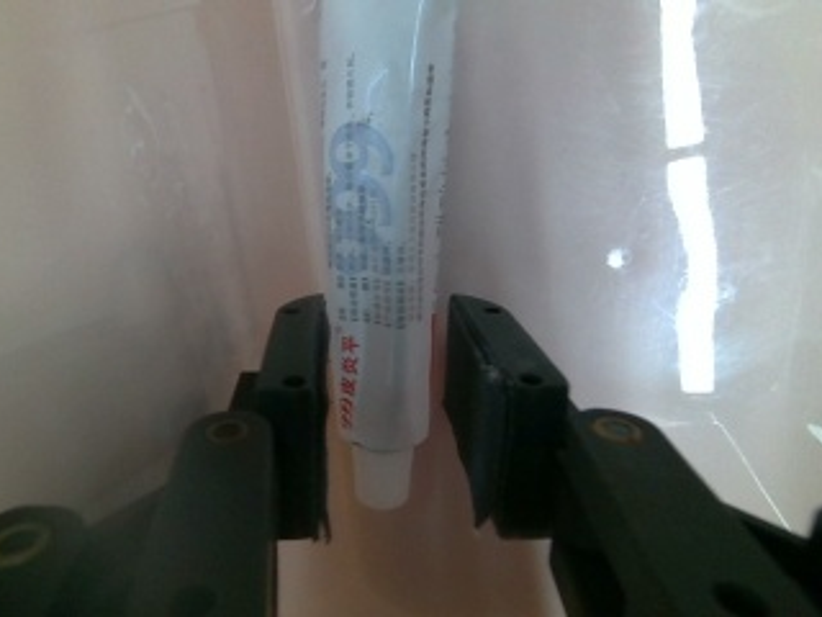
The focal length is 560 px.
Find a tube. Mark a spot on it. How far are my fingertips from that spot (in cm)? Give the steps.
Where the fingertips would meet: pixel (382, 340), depth ≈ 11.2 cm
Tube: pixel (386, 39), depth ≈ 8.2 cm
Ahead = object depth - fingertip depth = 8.2 - 11.2 = -3.0 cm
Right of the fingertips ≈ -0.2 cm
Down from the fingertips ≈ -4.6 cm
Total distance = √(ahead² + right² + down²) = √((-3.0)² + (-0.2)² + (-4.6)²) = 5.5 cm
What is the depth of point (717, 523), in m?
0.054
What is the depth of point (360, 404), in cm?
9.6
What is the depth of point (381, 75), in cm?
8.4
